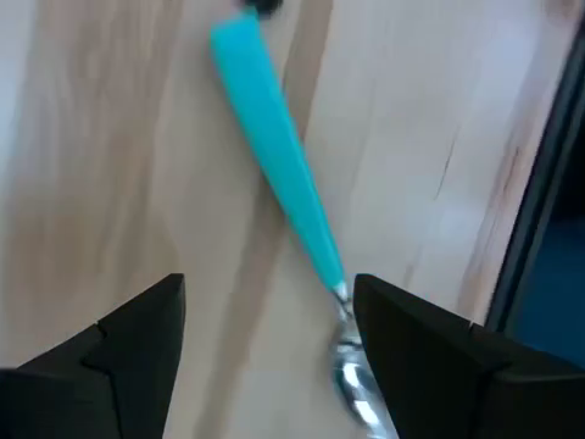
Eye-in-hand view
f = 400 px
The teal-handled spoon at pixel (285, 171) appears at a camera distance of 15.0 cm.
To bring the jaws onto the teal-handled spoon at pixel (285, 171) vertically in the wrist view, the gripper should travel 2.3 cm up.
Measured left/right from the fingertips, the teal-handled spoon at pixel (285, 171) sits 0.9 cm to the right.
